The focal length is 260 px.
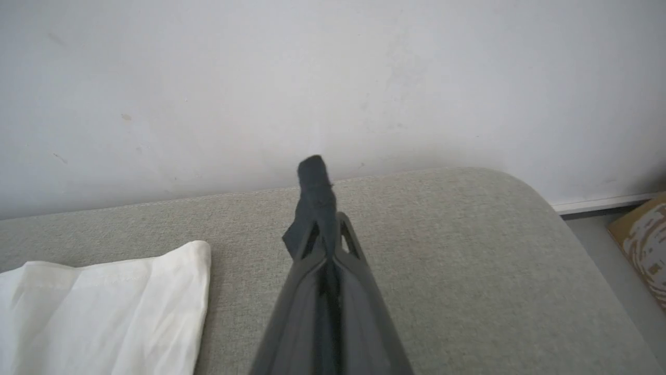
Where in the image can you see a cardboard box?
(645,240)

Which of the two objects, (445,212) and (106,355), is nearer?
(106,355)

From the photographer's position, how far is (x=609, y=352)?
179 mm

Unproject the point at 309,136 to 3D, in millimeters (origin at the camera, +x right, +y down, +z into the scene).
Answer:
(-28, -63, 332)

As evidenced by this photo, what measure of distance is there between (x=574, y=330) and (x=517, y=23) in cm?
27.6

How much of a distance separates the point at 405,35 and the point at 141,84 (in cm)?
26.3

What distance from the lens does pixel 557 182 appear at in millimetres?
499

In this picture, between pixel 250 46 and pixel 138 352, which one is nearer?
pixel 138 352

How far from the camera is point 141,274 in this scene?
209 millimetres

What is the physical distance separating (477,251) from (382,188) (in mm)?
105

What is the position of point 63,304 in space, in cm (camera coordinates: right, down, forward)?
(-21.1, 9.5, 19.0)

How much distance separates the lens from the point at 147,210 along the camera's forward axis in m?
0.263

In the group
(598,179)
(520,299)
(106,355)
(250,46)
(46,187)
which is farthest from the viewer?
(598,179)

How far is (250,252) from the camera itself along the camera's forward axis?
223 mm

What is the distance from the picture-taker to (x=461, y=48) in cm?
25.7

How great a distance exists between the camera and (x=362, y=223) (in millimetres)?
241

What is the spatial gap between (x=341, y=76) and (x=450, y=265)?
21.0 cm

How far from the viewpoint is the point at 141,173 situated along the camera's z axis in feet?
1.147
